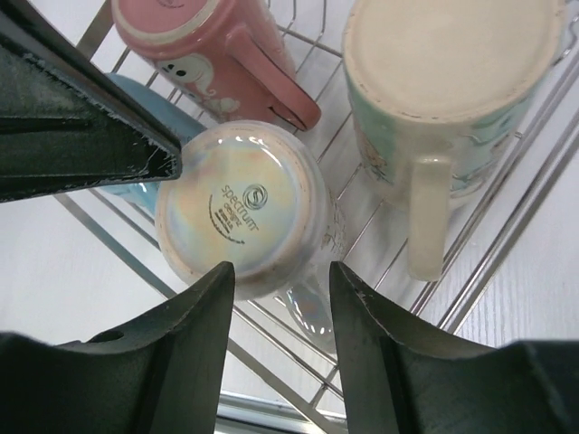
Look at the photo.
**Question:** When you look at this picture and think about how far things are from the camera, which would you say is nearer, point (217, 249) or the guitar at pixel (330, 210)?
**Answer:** no guitar in view

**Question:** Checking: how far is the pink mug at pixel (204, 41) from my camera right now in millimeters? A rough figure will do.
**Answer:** 192 mm

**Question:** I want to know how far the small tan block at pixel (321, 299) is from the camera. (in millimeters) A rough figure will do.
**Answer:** not in frame

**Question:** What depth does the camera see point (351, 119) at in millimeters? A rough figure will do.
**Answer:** 305 mm

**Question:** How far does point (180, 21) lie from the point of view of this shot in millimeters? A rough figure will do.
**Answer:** 191 mm

